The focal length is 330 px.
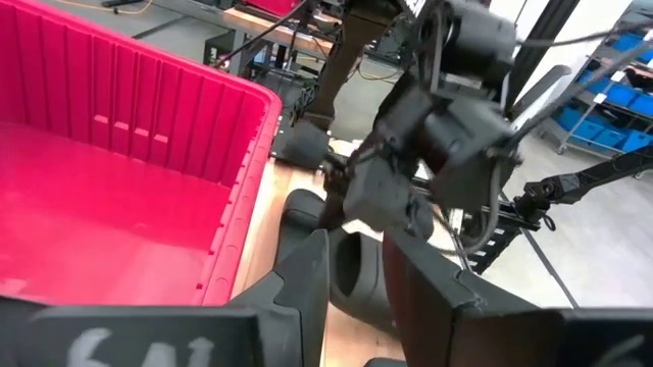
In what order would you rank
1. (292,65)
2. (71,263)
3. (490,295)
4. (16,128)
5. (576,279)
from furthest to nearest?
(292,65) → (576,279) → (16,128) → (71,263) → (490,295)

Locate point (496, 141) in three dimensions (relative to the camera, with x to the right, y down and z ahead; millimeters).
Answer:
(124, -34, 243)

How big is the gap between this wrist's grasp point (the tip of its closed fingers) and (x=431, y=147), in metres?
0.19

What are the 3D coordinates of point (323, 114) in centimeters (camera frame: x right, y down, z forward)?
(-1.0, -14.8, 68.2)

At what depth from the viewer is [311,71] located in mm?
3355

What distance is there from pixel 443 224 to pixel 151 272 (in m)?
0.58

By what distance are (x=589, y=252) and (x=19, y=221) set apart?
3.83m

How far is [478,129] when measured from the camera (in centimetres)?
25.1

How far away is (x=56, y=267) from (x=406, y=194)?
0.42 metres

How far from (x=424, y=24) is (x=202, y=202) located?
439 mm

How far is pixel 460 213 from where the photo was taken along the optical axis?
754 millimetres

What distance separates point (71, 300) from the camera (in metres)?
0.37

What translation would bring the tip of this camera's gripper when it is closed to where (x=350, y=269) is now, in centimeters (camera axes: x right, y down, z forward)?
(1.7, 8.6, 30.9)

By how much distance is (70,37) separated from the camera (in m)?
0.47

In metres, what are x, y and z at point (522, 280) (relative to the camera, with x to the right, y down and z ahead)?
(1.401, 0.681, 2.363)

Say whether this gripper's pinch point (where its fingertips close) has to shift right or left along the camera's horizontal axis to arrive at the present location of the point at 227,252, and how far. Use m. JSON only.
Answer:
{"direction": "left", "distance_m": 0.091}

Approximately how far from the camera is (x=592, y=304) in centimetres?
239.1

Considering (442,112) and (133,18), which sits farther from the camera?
(133,18)

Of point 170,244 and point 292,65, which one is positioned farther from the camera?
point 292,65

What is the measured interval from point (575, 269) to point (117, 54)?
11.025ft

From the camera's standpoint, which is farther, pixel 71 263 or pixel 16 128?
pixel 16 128

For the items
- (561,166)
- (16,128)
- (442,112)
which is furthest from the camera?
(561,166)

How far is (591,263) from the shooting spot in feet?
9.36

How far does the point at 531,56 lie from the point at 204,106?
1.984ft

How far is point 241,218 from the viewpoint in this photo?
294 millimetres

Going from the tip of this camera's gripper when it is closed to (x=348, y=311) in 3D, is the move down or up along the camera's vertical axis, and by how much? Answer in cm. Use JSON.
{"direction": "down", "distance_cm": 13.6}

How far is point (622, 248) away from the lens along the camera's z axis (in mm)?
3267
